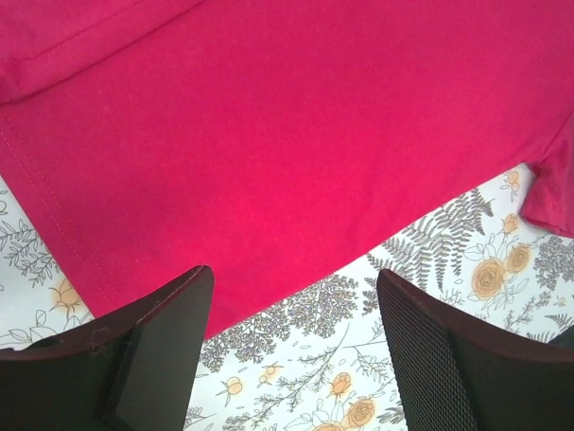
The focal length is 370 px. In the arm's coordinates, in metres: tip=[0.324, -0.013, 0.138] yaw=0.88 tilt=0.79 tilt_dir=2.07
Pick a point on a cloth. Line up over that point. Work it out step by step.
Cloth: pixel (285, 128)
Where the gripper would land: (233, 231)
Error right in the image ≈ 0.037 m
Error up in the image ≈ 0.072 m
Image right, in the arm's axes = (cos(yaw), sin(yaw)) = (cos(0.88), sin(0.88)) = (0.637, 0.771)
Image up, in the arm's axes = (-sin(yaw), cos(yaw)) = (-0.771, 0.637)
Move = error right × image right + error up × image up = 0.037 × (0.637, 0.771) + 0.072 × (-0.771, 0.637) = (-0.032, 0.074) m
Goal = tip + move = (0.324, -0.013) + (-0.032, 0.074) = (0.292, 0.061) m
Length of the move = √((-0.032)² + 0.074²) = 0.081 m
Already lined up (within 0.02 m)? 0.081 ≥ 0.02, so no
